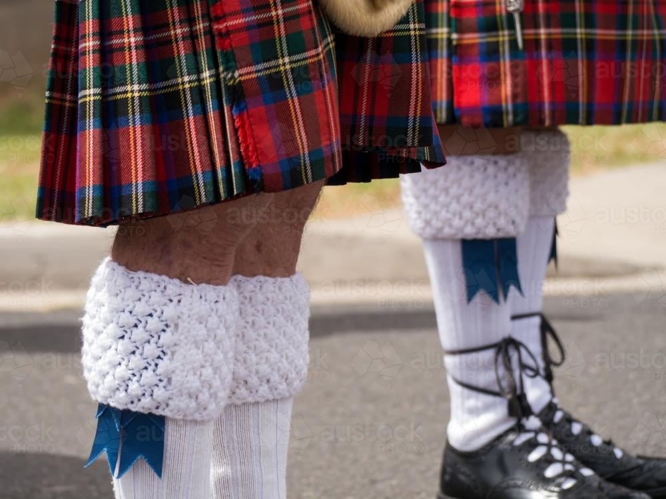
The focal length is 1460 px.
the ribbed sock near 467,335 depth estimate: 1.77m
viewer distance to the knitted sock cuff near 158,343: 1.28m
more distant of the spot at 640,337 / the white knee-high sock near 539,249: the spot at 640,337
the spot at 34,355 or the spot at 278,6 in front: the spot at 278,6
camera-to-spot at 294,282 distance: 1.39m
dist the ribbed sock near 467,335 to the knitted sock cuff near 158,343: 0.58m
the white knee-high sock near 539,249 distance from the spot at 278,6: 0.69m
